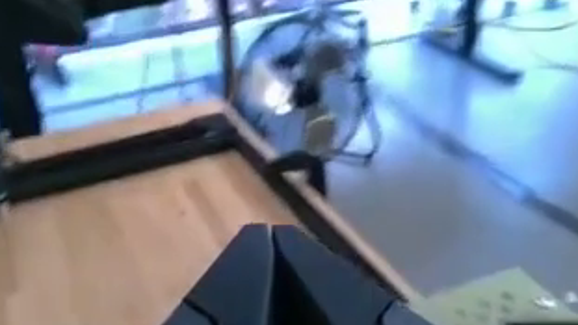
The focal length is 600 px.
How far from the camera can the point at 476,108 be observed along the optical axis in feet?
9.703

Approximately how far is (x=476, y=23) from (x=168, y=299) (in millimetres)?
3285

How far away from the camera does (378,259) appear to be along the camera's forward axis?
611 mm

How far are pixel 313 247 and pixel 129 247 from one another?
58.4cm

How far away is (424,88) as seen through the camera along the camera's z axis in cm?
319.7

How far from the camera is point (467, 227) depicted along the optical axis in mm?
2137

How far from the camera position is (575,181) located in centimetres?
238.6

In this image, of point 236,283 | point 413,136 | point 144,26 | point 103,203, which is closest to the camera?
point 236,283

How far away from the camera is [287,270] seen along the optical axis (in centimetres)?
8.7

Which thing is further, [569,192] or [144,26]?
[144,26]

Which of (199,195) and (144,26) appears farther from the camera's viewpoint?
(144,26)

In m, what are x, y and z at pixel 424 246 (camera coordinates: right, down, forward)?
(0.438, 0.274, 2.056)

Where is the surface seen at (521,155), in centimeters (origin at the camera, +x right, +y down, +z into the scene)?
(93.1, -3.3, 256.2)

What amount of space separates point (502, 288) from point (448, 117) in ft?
8.573

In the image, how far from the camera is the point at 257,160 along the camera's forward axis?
78.4 cm

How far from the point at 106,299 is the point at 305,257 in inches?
20.92

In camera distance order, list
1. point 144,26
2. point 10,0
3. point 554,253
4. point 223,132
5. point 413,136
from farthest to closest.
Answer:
1. point 144,26
2. point 413,136
3. point 554,253
4. point 223,132
5. point 10,0

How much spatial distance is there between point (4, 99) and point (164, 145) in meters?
0.477

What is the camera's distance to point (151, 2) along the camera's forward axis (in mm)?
1185

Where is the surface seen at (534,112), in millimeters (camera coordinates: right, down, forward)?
(1114, -233, 2898)

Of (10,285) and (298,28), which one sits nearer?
(10,285)

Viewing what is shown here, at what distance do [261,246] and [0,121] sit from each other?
1.164 meters

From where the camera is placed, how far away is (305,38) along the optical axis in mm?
2422
